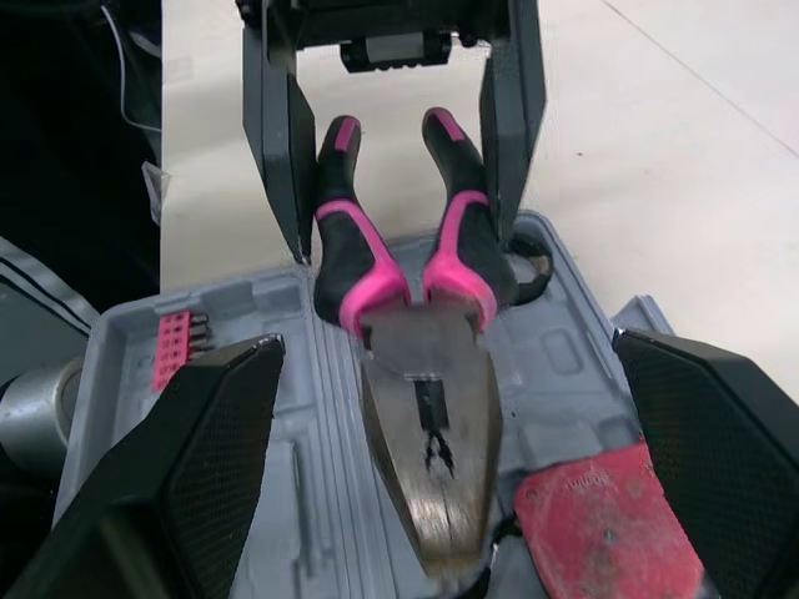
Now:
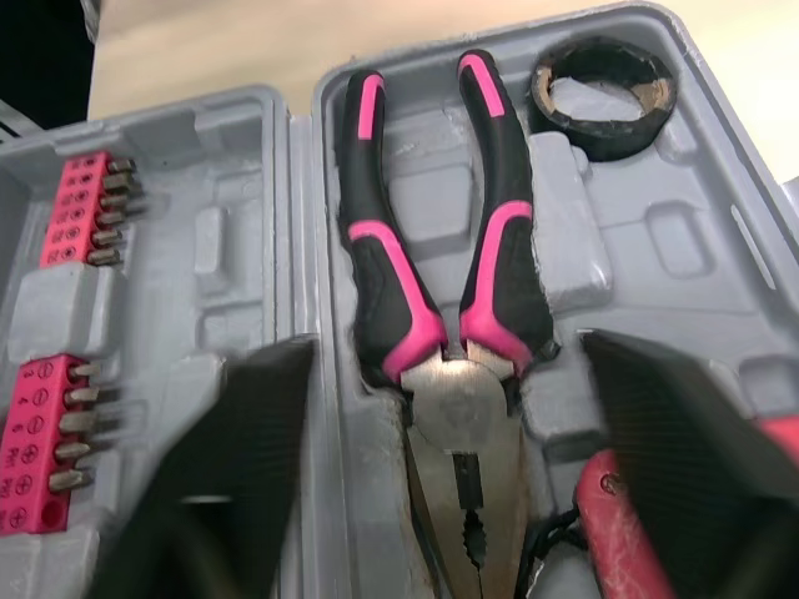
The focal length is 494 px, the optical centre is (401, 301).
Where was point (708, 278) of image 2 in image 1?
[579, 373]
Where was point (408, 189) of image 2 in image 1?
hidden
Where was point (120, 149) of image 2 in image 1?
[199, 308]
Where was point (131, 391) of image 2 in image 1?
hidden
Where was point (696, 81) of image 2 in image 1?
[562, 259]
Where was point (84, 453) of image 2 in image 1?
hidden
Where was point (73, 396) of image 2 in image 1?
hidden
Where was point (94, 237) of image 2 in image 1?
hidden
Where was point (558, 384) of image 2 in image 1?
hidden
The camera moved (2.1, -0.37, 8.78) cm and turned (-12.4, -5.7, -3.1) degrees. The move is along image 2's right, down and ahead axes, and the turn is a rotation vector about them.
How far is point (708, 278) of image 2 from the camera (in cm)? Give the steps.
Match in image 1: (579, 373)
Lens distortion: small
Corrected for the turn = (579, 373) rotated by (12.4, 5.7, 3.1) degrees = (633, 277)
Parallax in x = 633 - 708 = -75 px
Pixels from centre = 633 - 401 = 232 px
Depth = (focal length · move right - pixels from centre · move ahead) / parallax = (494 · 2.1 - 232 · 8.78) / (-75) = (1037.4 - 2036.96) / (-75) = -999.56 / (-75) = 13.3 cm
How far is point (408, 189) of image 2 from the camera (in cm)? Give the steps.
Match in image 1: hidden, so can't triangulate
Depth by eye ≈ 15.9 cm
